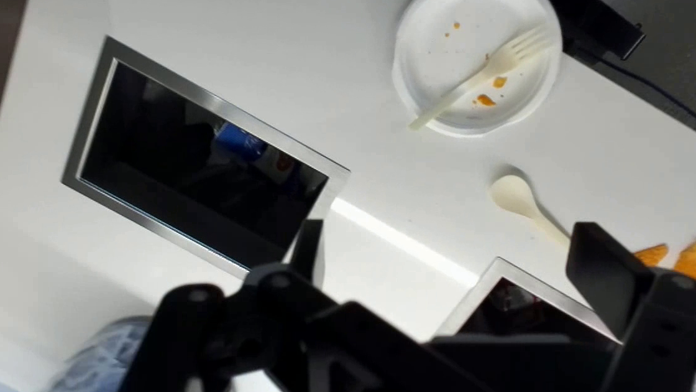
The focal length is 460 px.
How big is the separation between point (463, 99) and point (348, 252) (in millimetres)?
208

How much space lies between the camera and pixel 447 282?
20.00 inches

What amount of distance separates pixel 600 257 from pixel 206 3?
0.434 meters

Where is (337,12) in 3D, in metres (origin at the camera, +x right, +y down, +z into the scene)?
(-0.010, -0.175, 0.434)

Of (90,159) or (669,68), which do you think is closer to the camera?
(90,159)

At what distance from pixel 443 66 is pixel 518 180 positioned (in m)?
0.135

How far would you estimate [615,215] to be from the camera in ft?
1.478

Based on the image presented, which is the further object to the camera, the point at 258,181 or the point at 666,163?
the point at 258,181

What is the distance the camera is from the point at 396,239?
1.646 ft

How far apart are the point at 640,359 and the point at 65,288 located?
67.8 cm

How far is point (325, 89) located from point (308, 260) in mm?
356

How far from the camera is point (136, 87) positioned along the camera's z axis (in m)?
0.507

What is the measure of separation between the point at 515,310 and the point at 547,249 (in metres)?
0.081

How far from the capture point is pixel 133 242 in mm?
562

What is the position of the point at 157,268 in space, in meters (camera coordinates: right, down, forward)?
(-0.234, 0.089, 0.569)

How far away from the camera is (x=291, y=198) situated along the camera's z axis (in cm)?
52.4

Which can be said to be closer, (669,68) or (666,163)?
(666,163)

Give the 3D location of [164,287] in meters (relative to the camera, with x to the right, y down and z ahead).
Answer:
(-0.228, 0.114, 0.578)

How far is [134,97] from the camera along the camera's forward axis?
51.6cm

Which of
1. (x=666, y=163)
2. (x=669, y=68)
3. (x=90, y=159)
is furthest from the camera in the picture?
(x=669, y=68)

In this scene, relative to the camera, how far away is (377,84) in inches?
17.77

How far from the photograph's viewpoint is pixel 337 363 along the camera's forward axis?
3.52 inches

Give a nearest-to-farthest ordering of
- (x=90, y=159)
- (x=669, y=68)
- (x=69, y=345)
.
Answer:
(x=90, y=159) → (x=69, y=345) → (x=669, y=68)
